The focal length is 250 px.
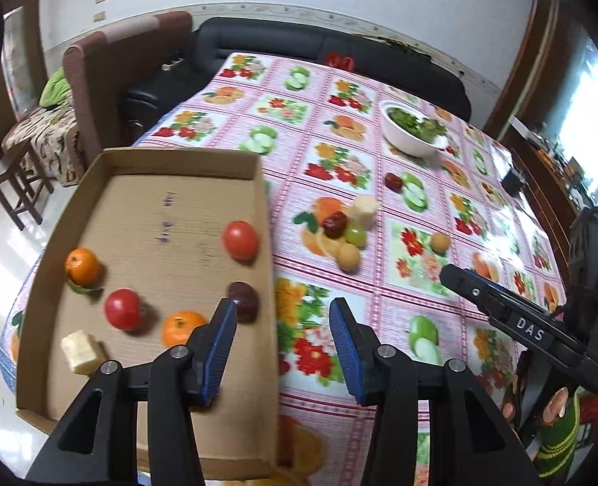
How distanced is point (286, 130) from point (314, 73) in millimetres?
224

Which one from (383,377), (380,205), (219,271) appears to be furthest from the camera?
(380,205)

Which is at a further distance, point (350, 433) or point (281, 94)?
point (281, 94)

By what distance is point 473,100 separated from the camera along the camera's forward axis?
118.8 cm

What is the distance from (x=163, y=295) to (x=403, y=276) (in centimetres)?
24.1

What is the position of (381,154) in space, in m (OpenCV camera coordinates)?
(0.143, -0.150, 0.388)

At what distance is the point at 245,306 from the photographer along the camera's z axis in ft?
0.589

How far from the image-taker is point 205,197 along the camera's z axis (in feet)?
0.840

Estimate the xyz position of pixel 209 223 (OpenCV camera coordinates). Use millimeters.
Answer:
(-89, -19, 237)

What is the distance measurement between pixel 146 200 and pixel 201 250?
97mm

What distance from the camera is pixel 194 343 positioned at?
0.273ft

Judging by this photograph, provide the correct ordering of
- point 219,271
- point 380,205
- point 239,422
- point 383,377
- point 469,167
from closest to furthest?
point 383,377
point 239,422
point 219,271
point 380,205
point 469,167

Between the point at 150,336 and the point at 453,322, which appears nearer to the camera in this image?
the point at 150,336

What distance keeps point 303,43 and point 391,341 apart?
1.525 metres

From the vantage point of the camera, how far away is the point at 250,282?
21.1 cm

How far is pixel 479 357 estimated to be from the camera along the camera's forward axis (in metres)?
0.210

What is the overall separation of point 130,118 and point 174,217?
1.254m

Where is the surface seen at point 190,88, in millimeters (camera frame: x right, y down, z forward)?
(-592, -874, 1094)

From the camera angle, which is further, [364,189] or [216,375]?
[364,189]

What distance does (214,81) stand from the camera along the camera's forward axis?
43.0 centimetres

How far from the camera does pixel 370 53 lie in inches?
43.11

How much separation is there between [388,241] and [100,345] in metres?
0.314

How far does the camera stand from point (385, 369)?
0.072 meters
